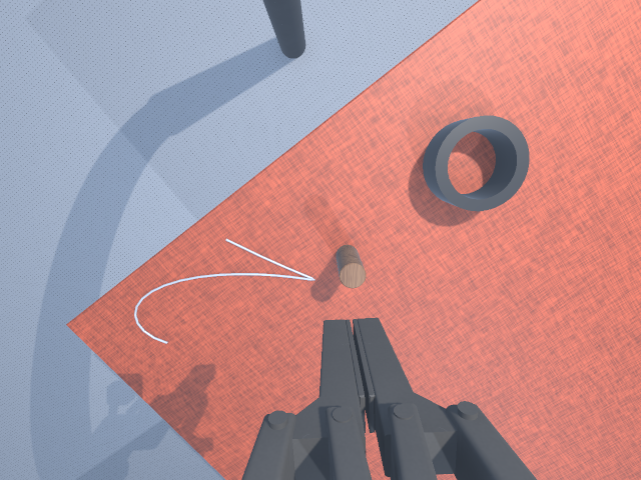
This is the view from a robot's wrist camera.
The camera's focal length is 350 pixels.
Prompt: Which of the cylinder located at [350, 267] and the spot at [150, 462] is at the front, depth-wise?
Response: the cylinder located at [350, 267]

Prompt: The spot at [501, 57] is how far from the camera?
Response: 40.2 cm

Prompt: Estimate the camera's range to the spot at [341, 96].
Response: 127.3 cm

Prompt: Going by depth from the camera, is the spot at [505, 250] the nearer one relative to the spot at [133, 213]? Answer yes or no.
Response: yes

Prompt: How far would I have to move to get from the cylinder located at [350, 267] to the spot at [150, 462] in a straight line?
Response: 185.7 cm

